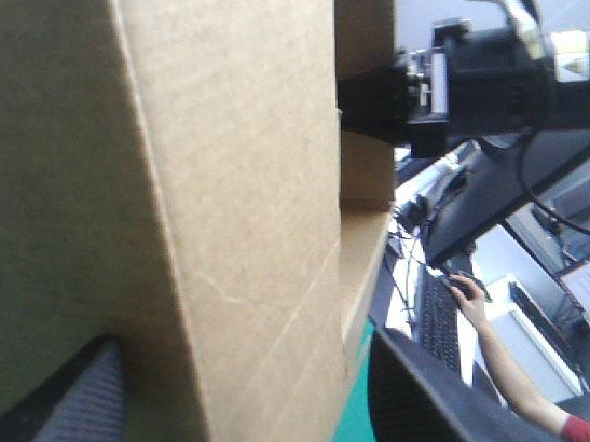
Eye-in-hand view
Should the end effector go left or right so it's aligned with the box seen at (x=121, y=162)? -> Left
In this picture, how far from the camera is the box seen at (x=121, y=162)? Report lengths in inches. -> 3.8 in
